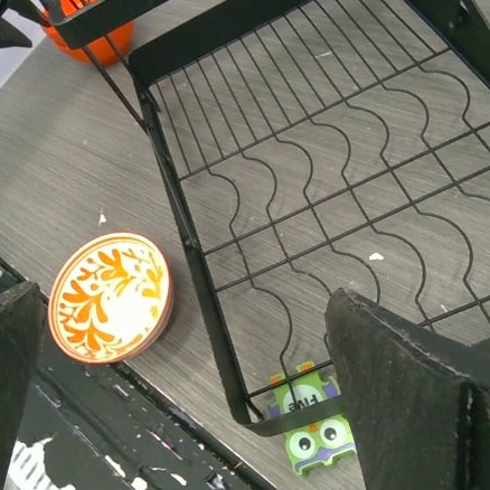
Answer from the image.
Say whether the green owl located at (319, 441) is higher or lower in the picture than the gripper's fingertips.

Lower.

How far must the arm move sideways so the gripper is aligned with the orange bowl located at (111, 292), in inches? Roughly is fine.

Left by 3 in.

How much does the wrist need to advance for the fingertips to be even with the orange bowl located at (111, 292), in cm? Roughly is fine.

About 17 cm.

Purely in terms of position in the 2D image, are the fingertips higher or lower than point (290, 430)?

Higher.

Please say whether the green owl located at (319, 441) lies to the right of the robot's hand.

Yes.

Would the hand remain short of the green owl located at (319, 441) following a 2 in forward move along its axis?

No.

